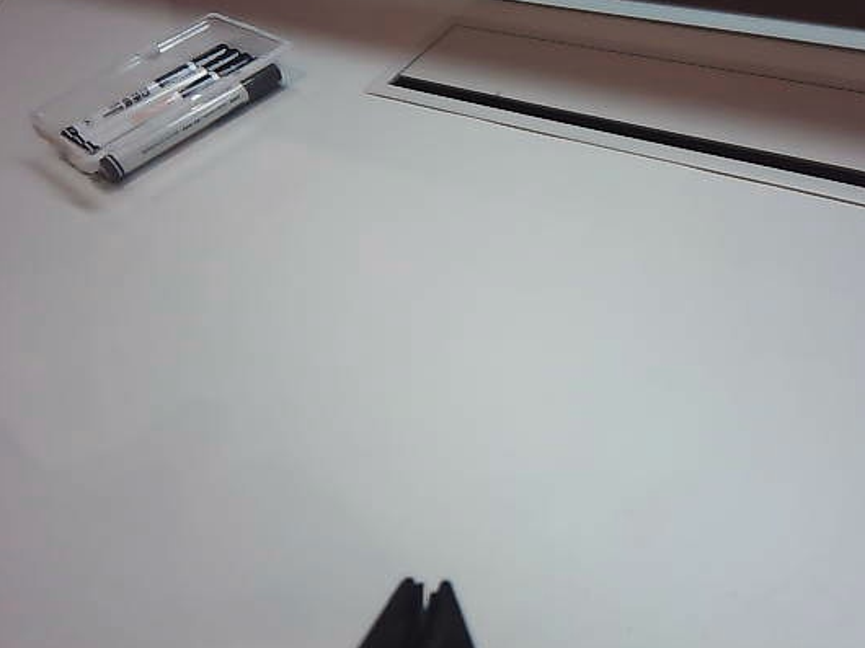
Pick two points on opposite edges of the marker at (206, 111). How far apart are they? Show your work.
Actual size ≈ 14.5 cm
Opposite edges: (103, 172), (278, 70)
Apparent size = √((278 - 103)² + (172 - 70)²) = 203 px
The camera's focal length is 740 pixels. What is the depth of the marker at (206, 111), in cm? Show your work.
Distance from the camera = focal length · actual size / apparent size = 740 · 14.5 / 203 = 52.9 cm
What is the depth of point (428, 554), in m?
0.299
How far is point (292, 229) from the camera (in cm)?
45.1
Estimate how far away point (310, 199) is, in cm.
46.8
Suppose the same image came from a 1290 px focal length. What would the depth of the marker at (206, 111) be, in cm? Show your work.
Distance from the camera = focal length · actual size / apparent size = 1290 · 14.5 / 203 = 92.1 cm
